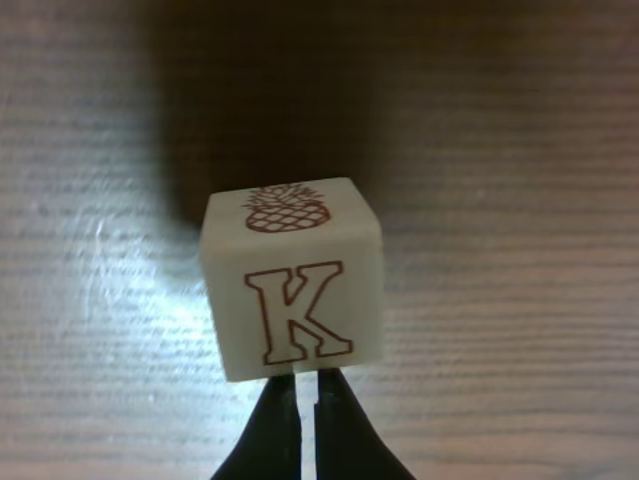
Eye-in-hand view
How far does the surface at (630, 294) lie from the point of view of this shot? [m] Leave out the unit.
0.125

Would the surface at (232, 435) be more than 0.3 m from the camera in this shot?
No.

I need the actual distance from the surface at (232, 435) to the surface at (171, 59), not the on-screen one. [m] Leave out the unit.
0.103

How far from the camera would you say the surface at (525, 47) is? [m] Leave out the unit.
0.092

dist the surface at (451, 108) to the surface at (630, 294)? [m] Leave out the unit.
0.078

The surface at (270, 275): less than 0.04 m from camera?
No.

